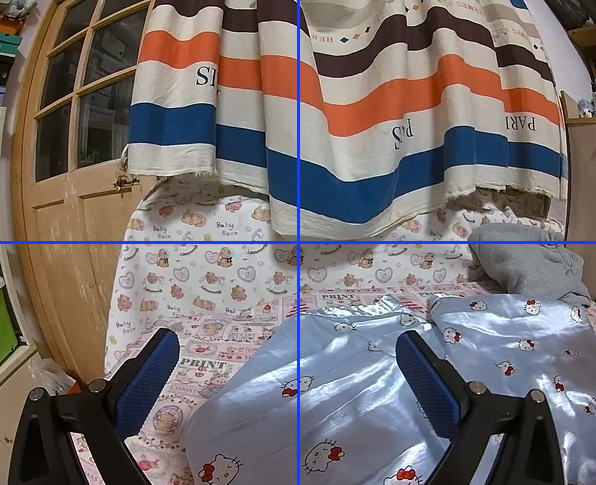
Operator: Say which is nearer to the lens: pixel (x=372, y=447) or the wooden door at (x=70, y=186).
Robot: pixel (x=372, y=447)
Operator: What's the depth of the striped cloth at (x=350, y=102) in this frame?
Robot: 373 millimetres
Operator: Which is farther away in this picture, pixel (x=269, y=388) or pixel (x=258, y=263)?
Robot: pixel (x=258, y=263)
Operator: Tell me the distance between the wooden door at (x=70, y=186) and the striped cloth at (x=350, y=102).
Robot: 832 millimetres
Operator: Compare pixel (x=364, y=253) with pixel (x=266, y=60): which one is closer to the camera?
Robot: pixel (x=266, y=60)
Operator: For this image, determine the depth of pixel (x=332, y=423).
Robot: 158 millimetres
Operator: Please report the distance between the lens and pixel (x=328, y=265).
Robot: 457 millimetres
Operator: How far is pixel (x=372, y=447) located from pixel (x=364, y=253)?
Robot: 356 millimetres
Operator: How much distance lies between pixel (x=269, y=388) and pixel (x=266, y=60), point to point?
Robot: 407 millimetres
